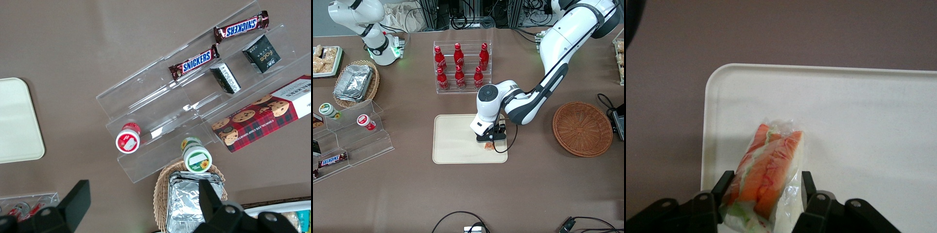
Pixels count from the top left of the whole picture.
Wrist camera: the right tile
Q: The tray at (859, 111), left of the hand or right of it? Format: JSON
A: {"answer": "right"}
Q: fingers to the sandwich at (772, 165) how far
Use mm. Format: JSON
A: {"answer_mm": 22}
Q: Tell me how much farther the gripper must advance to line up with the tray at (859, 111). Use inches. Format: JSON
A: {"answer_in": 2.7}
